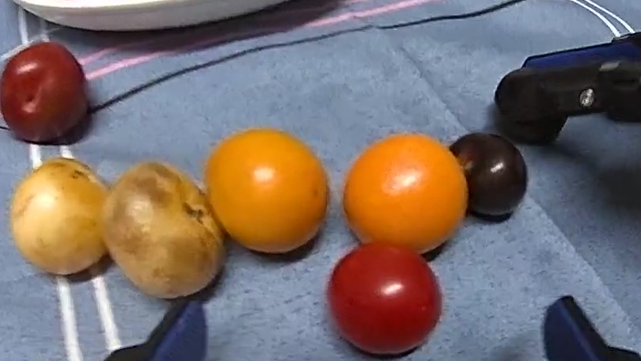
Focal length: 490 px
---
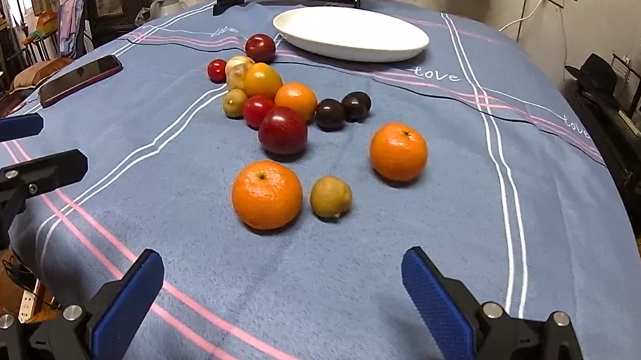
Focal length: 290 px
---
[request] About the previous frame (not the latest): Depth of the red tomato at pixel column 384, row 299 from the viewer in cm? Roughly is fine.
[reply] approx. 12 cm
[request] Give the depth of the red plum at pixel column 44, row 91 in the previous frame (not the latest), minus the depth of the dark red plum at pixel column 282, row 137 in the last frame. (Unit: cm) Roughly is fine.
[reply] -6 cm
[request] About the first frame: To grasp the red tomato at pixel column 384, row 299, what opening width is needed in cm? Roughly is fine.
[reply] approx. 3 cm
